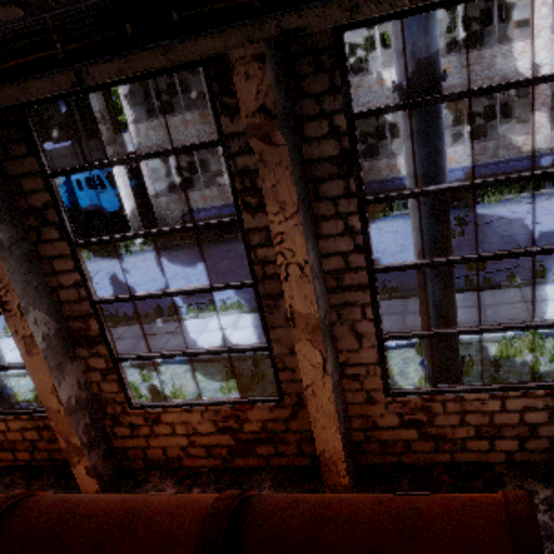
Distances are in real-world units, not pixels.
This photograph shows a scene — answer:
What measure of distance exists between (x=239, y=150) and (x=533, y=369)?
7.87 m

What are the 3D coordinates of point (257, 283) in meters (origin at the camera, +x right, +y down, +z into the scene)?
(-0.28, 0.14, 8.71)

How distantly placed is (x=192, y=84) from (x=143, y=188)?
6.75m

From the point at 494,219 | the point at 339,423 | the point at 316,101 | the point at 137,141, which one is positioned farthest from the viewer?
the point at 137,141

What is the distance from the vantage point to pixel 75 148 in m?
57.5

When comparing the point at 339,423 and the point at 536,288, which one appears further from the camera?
the point at 536,288

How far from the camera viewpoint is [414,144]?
850 cm

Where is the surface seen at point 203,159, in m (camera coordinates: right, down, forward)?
(-4.49, -6.87, 36.77)

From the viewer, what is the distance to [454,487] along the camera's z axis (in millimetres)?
8600

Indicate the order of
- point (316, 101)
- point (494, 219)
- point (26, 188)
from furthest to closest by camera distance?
point (494, 219) → point (26, 188) → point (316, 101)

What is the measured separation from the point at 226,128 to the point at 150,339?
1104cm

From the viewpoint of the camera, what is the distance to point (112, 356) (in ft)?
32.2

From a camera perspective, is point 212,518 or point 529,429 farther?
point 529,429

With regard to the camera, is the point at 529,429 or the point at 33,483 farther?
the point at 33,483

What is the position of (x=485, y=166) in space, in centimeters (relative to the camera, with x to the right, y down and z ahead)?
(853, -432, 2485)

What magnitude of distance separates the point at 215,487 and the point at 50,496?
3.36 metres

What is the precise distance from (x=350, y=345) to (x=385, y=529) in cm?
367

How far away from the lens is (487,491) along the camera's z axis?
27.5 feet

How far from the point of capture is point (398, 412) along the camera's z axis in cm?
893

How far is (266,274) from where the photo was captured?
28.2ft

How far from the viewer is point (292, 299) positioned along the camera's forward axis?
7758 mm

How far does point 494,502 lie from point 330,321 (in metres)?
3.68

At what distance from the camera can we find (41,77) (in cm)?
734
